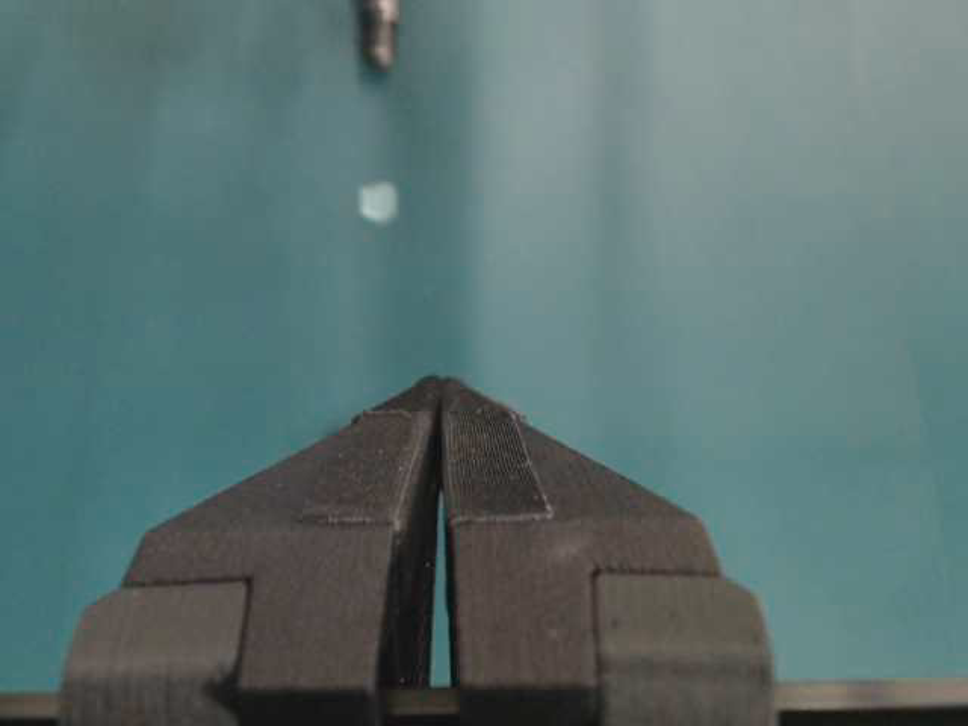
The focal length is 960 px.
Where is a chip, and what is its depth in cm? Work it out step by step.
Pixel: (380, 201)
Edge pixels: (357, 203), (398, 203)
Size in pixels = 398 − 357 = 41 px
Real size ≈ 1.4 cm
Distance = focal length × real size ÷ size in pixels = 960 × 1.4 ÷ 41 = 32.8 cm
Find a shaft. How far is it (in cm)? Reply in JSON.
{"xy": [380, 31], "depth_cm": 34.7}
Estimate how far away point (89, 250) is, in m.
0.311
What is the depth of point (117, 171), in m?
0.320
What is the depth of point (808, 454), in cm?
31.3
